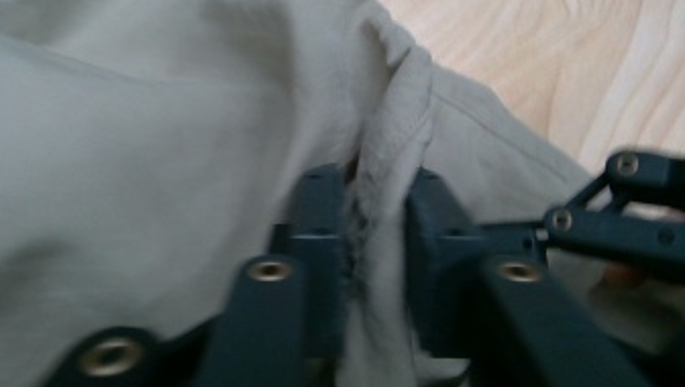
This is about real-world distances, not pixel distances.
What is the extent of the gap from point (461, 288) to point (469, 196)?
0.271 feet

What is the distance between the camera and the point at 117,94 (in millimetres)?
164

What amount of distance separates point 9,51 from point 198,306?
0.408ft

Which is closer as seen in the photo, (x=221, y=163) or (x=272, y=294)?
(x=272, y=294)

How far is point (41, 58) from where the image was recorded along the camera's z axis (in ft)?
0.543

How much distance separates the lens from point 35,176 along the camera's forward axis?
0.146 m

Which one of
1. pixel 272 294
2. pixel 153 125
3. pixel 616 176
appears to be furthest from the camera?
pixel 153 125

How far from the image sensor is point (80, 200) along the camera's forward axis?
0.148 m

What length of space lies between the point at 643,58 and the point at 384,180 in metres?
0.184

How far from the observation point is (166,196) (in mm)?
159

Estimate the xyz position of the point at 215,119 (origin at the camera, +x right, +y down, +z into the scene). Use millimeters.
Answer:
(-49, -29, 168)

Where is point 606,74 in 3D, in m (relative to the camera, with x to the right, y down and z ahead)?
(0.124, -0.056, 0.211)

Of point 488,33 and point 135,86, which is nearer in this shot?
point 135,86

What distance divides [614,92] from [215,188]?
18.5 cm

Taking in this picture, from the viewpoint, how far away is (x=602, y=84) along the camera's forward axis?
0.682ft

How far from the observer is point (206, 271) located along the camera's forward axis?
153 mm

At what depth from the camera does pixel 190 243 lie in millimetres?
156

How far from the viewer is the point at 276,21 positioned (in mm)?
165

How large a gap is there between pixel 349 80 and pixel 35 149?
11.3cm

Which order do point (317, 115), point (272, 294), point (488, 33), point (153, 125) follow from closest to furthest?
point (272, 294) < point (317, 115) < point (153, 125) < point (488, 33)

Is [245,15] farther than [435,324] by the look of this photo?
Yes

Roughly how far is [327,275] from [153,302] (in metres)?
0.091

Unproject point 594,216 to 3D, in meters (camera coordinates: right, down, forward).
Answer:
(0.055, 0.005, 0.099)
